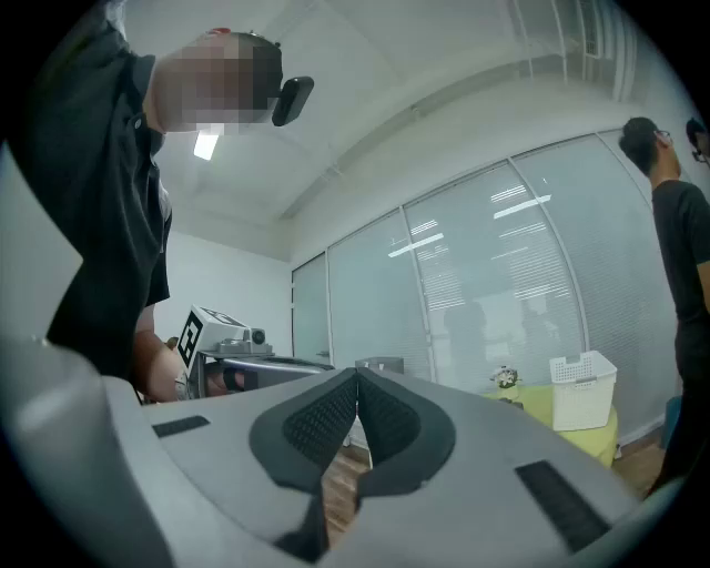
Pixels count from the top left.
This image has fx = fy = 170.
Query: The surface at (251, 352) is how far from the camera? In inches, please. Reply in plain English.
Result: The z-distance from the camera to the surface at (251, 352) is 6.5 in.
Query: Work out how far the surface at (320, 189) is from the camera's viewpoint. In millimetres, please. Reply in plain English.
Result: From where the picture was taken, the surface at (320, 189) is about 2574 mm away.
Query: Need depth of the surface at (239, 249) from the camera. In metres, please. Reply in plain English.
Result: Relative to the camera, the surface at (239, 249) sits at a depth of 2.281 m.
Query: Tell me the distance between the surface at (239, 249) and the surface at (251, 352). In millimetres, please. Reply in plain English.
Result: The estimated distance from the surface at (251, 352) to the surface at (239, 249) is 2789 mm.
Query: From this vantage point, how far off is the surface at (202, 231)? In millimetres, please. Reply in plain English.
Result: The distance from the camera to the surface at (202, 231) is 1972 mm.
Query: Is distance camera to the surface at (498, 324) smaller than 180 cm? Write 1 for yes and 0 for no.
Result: 1
